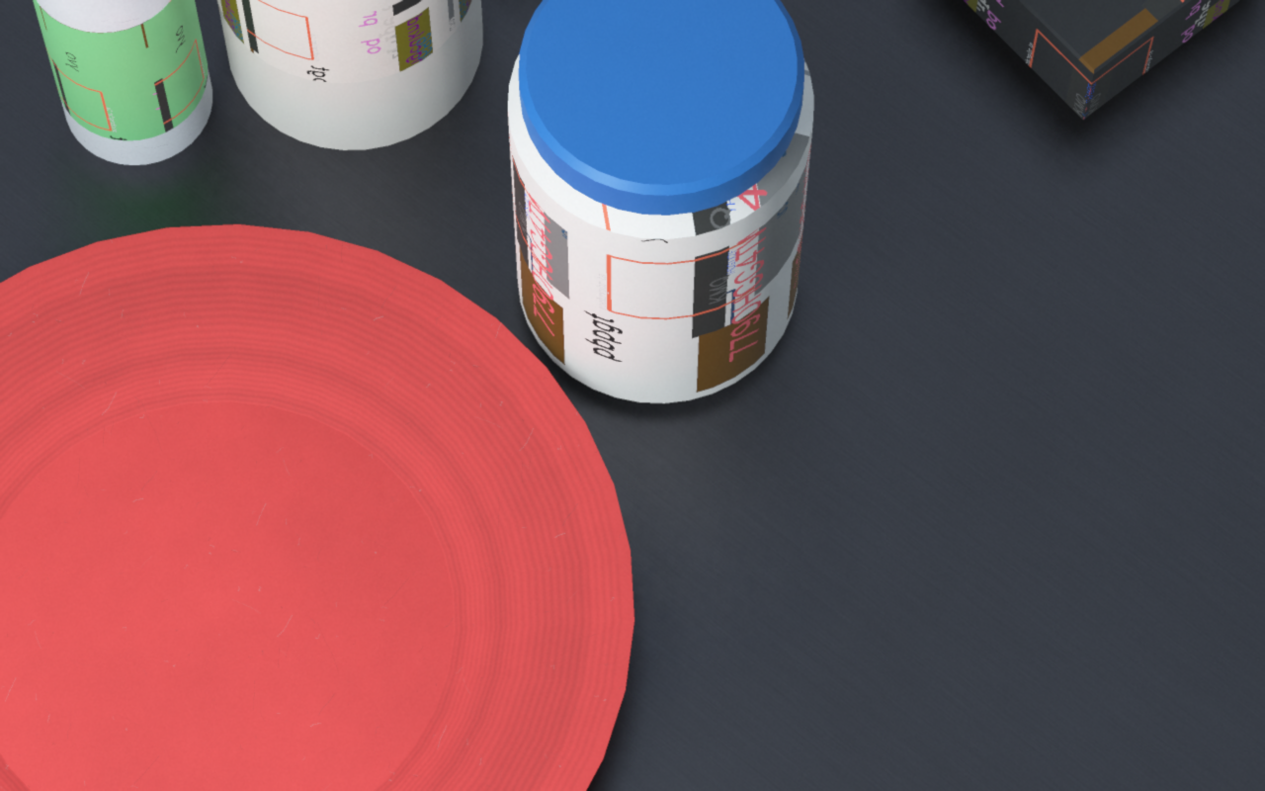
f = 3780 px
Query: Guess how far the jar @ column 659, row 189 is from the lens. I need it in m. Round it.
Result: 0.96 m.
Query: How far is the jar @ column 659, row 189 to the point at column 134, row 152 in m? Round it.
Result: 0.21 m.
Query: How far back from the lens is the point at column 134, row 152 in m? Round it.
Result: 1.09 m.
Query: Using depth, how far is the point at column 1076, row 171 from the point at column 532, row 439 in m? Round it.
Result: 0.18 m.
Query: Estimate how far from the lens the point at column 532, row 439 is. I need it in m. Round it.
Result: 1.05 m.
